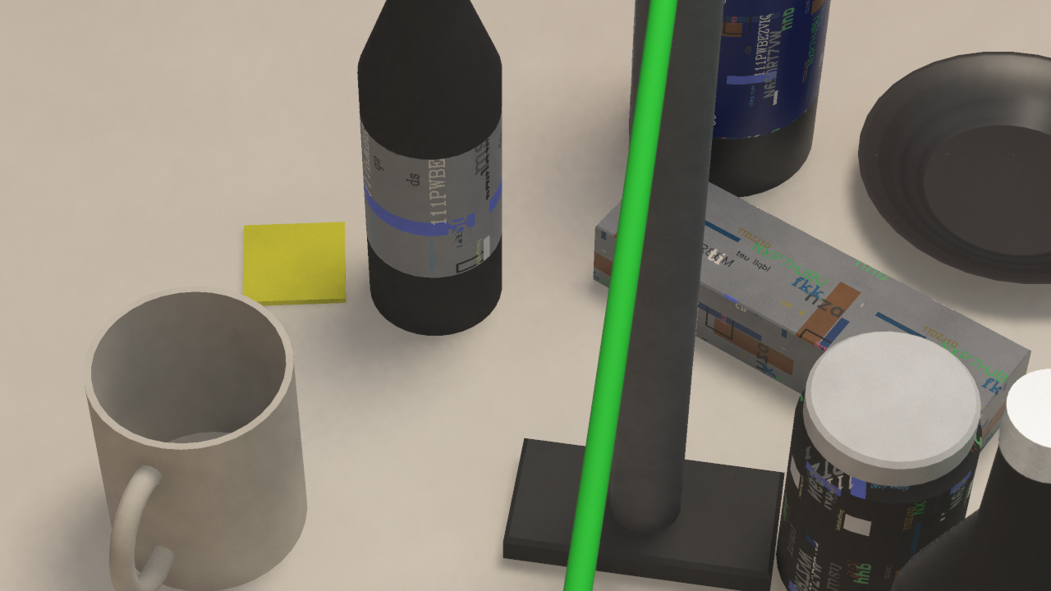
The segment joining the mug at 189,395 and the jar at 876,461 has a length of 30.3 centimeters.
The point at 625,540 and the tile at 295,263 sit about 21.7 centimeters from each other.
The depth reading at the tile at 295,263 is 122.5 centimeters.
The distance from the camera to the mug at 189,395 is 114.0 centimeters.
